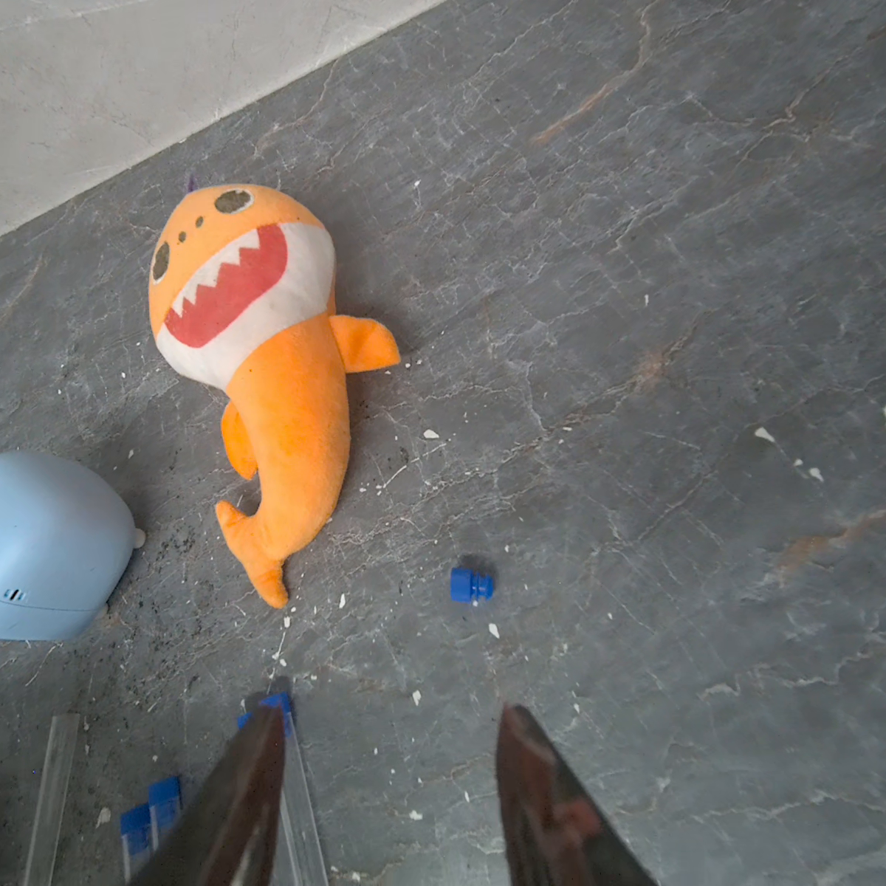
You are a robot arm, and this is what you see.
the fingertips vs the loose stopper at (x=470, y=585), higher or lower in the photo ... lower
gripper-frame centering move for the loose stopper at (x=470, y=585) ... right 36 mm, down 81 mm
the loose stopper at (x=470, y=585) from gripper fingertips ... 156 mm
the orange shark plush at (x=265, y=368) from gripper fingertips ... 198 mm
